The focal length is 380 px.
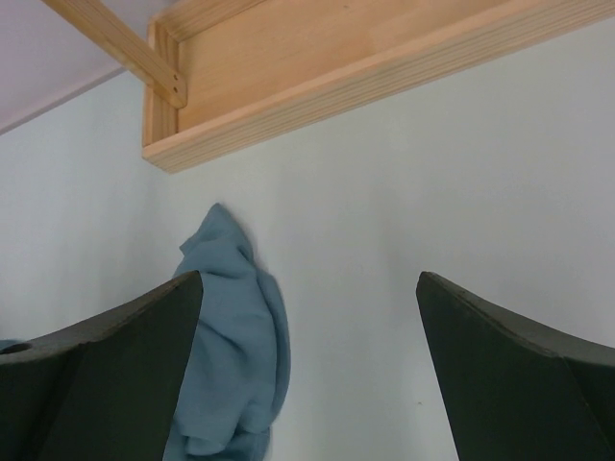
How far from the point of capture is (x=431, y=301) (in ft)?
0.44

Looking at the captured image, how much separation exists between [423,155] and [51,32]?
0.59 meters

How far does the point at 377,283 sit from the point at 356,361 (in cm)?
7.5

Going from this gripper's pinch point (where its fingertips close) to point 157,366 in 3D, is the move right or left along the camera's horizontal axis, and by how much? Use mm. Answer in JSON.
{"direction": "left", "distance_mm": 43}

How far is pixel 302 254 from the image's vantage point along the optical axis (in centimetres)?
39.8

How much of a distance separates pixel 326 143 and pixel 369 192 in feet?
0.27

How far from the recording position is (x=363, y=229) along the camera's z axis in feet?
1.24

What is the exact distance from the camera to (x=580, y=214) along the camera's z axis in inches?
12.17

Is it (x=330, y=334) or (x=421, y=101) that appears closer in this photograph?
(x=330, y=334)

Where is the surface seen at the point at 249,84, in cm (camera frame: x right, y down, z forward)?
(-8.1, -19.3, 48.7)

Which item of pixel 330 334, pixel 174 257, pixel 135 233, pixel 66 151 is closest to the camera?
pixel 330 334

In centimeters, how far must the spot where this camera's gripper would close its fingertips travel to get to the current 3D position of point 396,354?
22.0

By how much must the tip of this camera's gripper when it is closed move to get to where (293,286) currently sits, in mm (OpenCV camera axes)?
(-18, 39, 242)

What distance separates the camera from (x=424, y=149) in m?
0.38

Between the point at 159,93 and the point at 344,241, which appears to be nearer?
the point at 344,241

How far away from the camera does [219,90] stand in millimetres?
505

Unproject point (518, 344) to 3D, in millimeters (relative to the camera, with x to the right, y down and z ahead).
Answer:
(43, 23, 78)

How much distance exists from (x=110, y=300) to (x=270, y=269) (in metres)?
0.24

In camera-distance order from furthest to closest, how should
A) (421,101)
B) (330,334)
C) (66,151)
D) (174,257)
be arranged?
(66,151)
(174,257)
(421,101)
(330,334)

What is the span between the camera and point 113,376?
0.278 ft

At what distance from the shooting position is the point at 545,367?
0.224ft

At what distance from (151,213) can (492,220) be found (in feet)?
1.35

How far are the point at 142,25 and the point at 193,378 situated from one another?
541mm

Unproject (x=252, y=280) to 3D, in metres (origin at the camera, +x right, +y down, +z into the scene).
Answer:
(-0.061, 0.049, 0.384)

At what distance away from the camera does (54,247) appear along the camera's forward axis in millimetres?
560

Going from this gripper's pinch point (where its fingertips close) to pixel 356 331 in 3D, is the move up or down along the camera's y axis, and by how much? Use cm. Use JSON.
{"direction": "down", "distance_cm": 7.6}

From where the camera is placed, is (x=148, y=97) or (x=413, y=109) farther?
(x=148, y=97)
